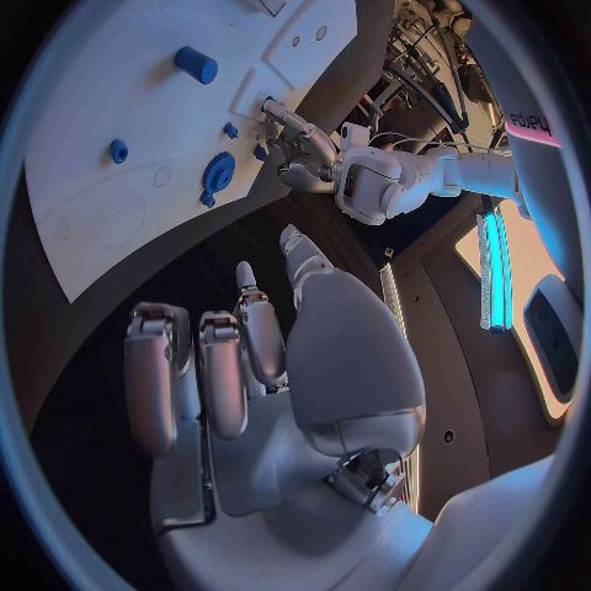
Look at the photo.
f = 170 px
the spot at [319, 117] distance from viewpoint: 36 centimetres
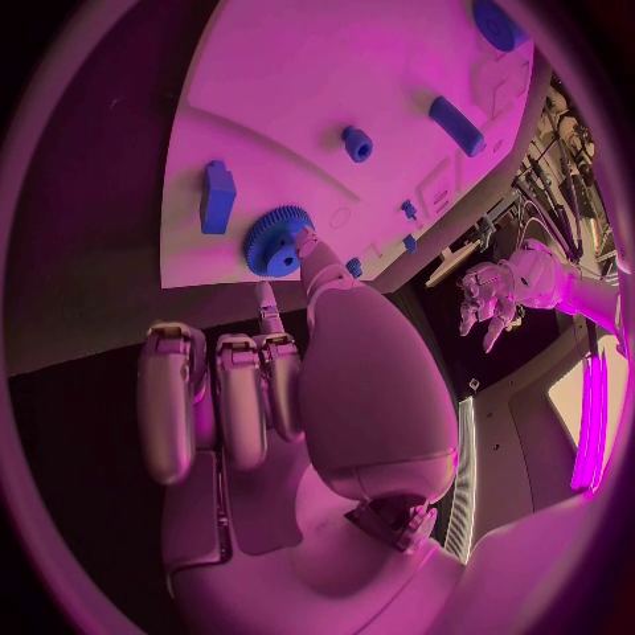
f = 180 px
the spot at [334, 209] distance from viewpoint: 15 centimetres
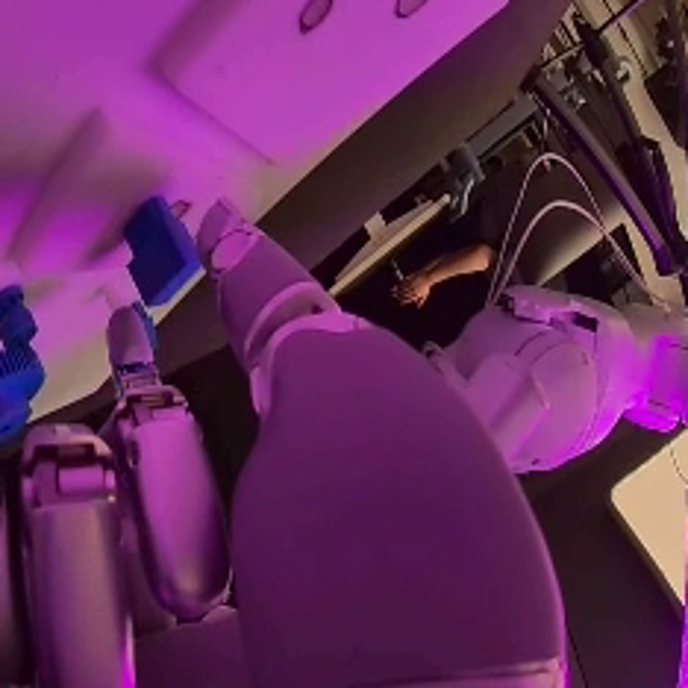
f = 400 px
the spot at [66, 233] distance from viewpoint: 10 centimetres
